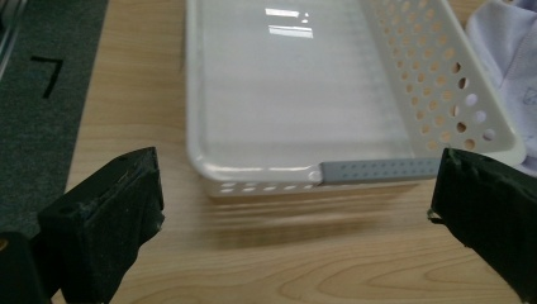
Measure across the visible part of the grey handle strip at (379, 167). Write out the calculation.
Physical size ≈ 1.2 cm
Endpoints: (379, 159), (380, 181)
Size in the image = √((380 - 379)² + (181 - 159)²) = 22 px
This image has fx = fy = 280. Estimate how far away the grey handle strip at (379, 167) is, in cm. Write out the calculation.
Depth = focal length × physical size / size in the image = 280 × 1.2 / 22 = 15.3 cm
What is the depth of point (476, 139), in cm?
19.9
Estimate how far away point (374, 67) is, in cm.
29.5
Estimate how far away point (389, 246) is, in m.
0.214
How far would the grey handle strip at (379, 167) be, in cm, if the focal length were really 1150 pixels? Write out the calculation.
Depth = focal length × physical size / size in the image = 1150 × 1.2 / 22 = 62.7 cm
